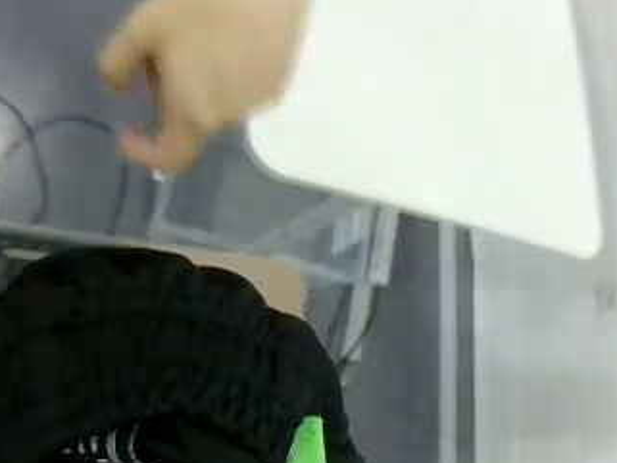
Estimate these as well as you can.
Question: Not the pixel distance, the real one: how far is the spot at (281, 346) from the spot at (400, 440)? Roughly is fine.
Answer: 6 feet

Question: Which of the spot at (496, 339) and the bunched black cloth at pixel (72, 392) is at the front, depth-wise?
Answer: the bunched black cloth at pixel (72, 392)

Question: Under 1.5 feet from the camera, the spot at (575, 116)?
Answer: no

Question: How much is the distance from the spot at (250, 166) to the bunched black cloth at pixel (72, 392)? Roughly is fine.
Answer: 5 feet

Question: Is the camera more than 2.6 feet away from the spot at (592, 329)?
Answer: yes

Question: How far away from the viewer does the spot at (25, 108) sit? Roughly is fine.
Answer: 5 feet

